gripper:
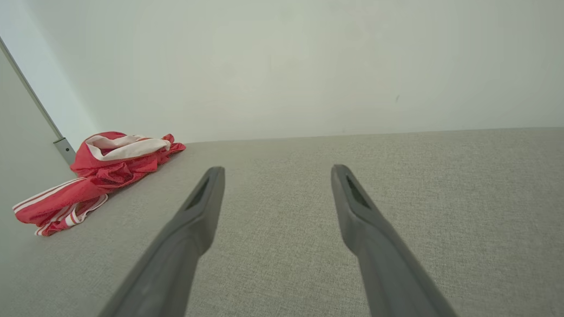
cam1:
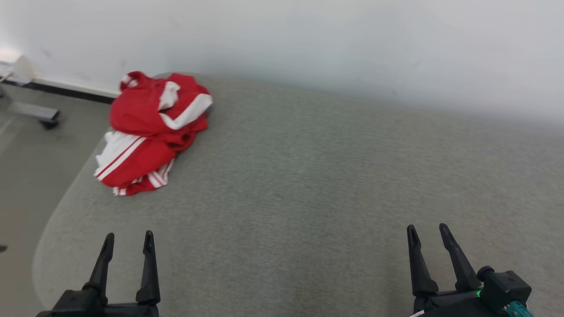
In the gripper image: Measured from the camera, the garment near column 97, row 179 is forty-four centimetres away.
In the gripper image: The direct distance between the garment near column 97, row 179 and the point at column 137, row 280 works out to forty-six centimetres.
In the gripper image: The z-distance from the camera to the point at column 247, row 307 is twenty-one centimetres.
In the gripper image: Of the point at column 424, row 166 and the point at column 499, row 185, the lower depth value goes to the point at column 499, row 185.
